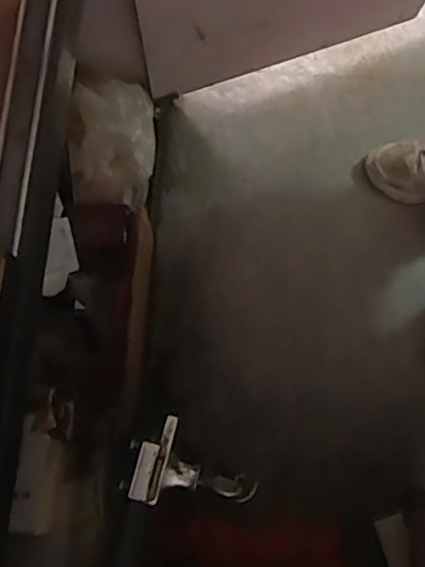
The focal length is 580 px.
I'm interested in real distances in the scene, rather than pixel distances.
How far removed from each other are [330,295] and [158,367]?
0.294 meters

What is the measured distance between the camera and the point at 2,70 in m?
0.331

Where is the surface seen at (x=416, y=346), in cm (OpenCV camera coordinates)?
(31.6, 9.7, 89.5)

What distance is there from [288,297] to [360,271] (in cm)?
12.5

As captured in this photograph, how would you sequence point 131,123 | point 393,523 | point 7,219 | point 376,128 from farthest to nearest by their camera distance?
1. point 376,128
2. point 393,523
3. point 131,123
4. point 7,219

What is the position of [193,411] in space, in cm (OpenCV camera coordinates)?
(-2.7, 18.6, 86.5)

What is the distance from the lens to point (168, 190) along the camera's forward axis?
913 mm

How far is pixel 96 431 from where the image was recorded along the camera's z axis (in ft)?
2.292

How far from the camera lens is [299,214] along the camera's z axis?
945 mm

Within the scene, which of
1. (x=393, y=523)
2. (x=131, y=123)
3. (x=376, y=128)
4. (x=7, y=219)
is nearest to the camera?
(x=7, y=219)

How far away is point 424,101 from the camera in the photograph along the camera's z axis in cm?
97.7

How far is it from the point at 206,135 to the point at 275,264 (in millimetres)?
239

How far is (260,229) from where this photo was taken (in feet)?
3.095

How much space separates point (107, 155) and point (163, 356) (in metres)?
0.306

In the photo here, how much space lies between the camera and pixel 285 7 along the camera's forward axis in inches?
30.30

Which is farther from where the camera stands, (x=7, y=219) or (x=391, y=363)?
(x=391, y=363)

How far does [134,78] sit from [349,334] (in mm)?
506

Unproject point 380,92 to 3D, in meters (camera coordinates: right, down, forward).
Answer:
(0.287, -0.326, 0.970)

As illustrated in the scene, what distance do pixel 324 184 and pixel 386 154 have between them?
0.362 feet

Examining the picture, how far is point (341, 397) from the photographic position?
0.873 meters

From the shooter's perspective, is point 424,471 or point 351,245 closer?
point 424,471

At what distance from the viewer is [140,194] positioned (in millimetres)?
864

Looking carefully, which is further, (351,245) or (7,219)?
(351,245)
